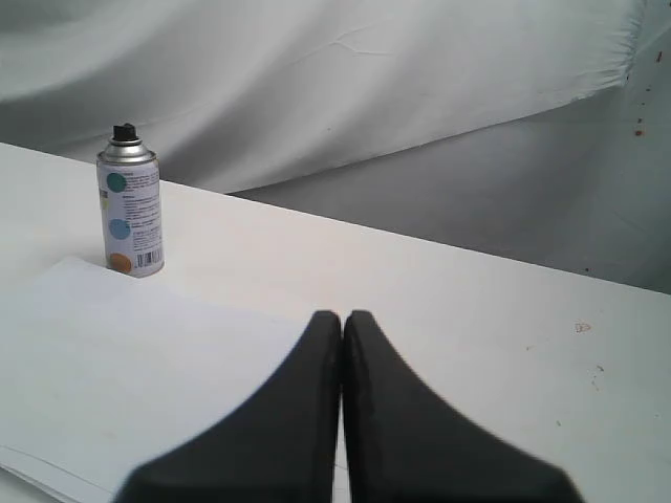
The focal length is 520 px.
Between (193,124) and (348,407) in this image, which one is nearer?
(348,407)

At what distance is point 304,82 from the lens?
0.951 meters

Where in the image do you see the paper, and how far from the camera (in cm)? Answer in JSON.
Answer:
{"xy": [115, 356], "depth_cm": 43.8}

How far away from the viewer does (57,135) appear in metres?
1.114

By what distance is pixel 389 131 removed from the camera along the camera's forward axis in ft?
3.094

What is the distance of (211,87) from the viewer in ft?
3.295

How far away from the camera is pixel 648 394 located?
45.1cm

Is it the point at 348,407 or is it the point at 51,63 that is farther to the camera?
the point at 51,63

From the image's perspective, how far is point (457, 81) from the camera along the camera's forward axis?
0.870 metres

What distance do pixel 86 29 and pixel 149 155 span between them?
0.631 metres

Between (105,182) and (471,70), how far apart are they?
1.995ft

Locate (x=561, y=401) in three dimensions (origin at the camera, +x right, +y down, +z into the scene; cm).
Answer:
(18.8, 14.4, 43.3)

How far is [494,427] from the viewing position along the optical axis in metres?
0.400

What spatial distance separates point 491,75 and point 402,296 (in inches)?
18.32

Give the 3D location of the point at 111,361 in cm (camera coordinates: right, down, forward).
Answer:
(-18.5, 11.0, 43.2)

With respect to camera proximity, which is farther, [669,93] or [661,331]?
[669,93]

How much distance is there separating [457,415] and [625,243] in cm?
93.1

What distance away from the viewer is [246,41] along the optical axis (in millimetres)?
946
